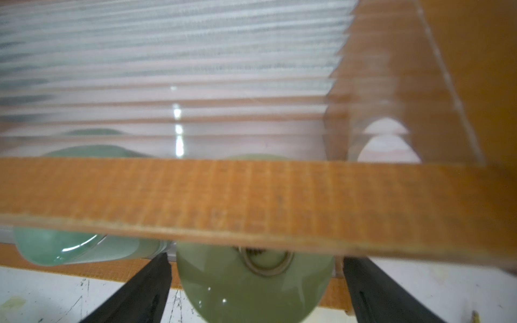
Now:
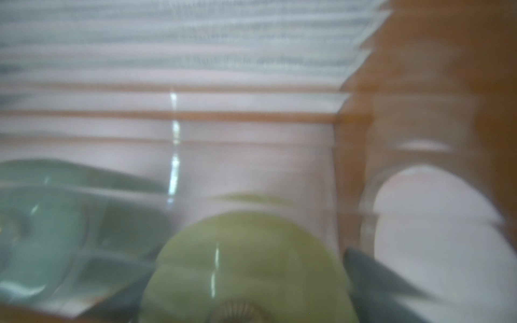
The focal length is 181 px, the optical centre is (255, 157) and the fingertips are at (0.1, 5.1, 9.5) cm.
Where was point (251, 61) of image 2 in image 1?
[252, 67]
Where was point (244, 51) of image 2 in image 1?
[246, 60]
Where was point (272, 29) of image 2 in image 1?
[269, 47]
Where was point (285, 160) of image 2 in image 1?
[284, 146]
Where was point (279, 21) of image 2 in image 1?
[274, 41]
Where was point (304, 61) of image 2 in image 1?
[297, 68]
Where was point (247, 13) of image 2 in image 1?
[248, 37]
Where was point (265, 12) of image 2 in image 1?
[263, 36]
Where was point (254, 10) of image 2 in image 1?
[253, 35]
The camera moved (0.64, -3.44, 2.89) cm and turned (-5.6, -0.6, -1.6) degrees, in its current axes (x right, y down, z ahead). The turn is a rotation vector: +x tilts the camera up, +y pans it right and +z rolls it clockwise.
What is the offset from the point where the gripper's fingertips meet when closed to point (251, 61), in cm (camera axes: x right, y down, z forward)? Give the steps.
In image 1: (252, 67)
Lens distortion: small, but non-square pixels can throw off triangulation
Depth by eye ≈ 23.8 cm
Right of the camera ≈ -0.6 cm
Down from the camera ≈ -11.8 cm
From the fingertips = (right, down, depth) - fingertips = (-0.6, -11.8, 23.8) - (0.1, 5.1, 9.5) = (-0.7, -16.9, 14.3) cm
Between the fingers? no
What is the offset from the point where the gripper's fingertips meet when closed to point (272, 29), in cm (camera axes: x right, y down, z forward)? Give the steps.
In image 1: (269, 47)
Lens distortion: small
With the camera's turn undone = (269, 47) rotated by (5.6, 0.6, 1.6) degrees = (275, 22)
Disparity in y = 22 - 29 = -7 px, too small to triangulate
Depth by eye ≈ 21.8 cm
Right of the camera ≈ 2.1 cm
Down from the camera ≈ -14.4 cm
From the fingertips = (right, down, depth) - fingertips = (2.1, -14.4, 21.8) - (0.1, 5.1, 9.5) = (2.0, -19.5, 12.3) cm
Between the fingers? no
